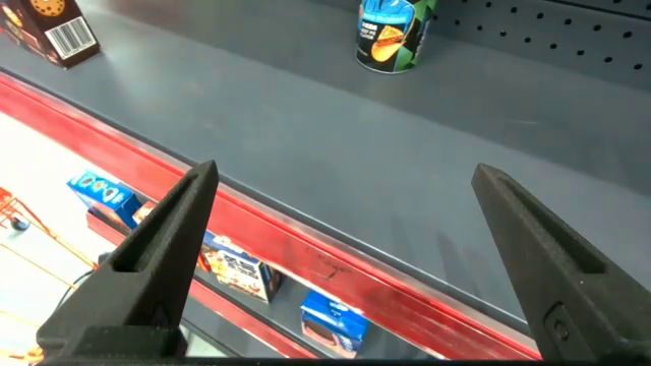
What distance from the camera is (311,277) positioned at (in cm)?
23.0

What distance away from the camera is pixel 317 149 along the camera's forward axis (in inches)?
10.36

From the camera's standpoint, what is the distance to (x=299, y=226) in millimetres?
219

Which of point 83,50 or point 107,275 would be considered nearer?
point 107,275

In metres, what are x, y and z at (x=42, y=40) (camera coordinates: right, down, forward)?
(-0.255, -0.131, 0.300)

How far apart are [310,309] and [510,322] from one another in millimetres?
316

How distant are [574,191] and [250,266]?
38.9 cm

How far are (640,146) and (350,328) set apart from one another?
363mm

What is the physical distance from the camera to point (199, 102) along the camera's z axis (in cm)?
28.8

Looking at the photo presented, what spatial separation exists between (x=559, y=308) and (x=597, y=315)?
0.037ft

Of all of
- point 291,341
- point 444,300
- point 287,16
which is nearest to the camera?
point 444,300

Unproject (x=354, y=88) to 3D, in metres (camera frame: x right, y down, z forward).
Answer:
(0.029, -0.088, 0.309)

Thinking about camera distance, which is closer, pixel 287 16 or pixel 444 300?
pixel 444 300

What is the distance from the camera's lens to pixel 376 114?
29.2 cm

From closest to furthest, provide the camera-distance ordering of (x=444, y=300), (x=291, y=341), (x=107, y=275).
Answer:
(x=107, y=275) < (x=444, y=300) < (x=291, y=341)

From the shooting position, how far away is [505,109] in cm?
29.9

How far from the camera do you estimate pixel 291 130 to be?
0.896 ft

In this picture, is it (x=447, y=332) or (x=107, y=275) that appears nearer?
(x=107, y=275)

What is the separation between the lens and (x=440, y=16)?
0.373m

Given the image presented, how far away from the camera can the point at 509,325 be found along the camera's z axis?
0.616ft

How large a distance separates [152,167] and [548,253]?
0.831 ft

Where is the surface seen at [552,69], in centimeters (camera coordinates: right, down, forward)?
(23.3, -11.7, 33.5)

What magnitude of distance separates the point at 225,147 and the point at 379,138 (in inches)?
4.88
